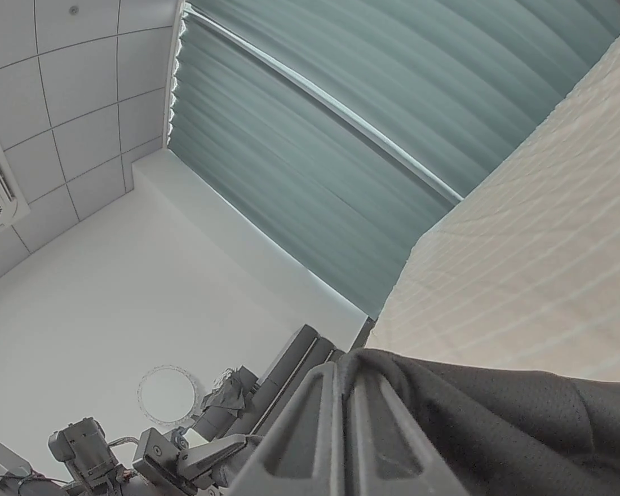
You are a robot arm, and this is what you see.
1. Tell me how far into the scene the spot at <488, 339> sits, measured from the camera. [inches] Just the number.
21.0
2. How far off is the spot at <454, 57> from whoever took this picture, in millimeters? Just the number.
1209
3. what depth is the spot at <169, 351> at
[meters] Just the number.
2.412
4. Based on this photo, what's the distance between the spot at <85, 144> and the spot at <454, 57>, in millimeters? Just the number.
2876
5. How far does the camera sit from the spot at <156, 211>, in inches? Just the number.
118.7
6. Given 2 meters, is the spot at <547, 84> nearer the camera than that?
yep
